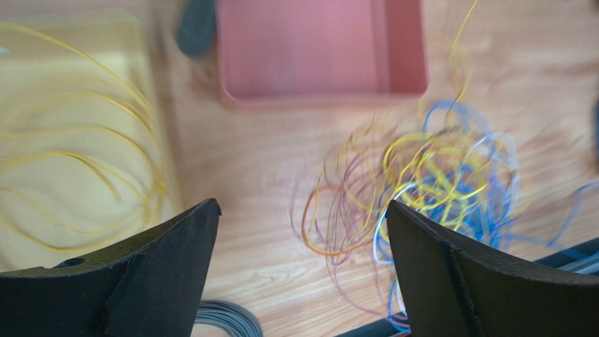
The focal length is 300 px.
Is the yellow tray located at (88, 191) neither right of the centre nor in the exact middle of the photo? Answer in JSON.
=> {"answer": "yes"}
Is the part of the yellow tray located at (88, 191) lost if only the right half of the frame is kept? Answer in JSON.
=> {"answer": "yes"}
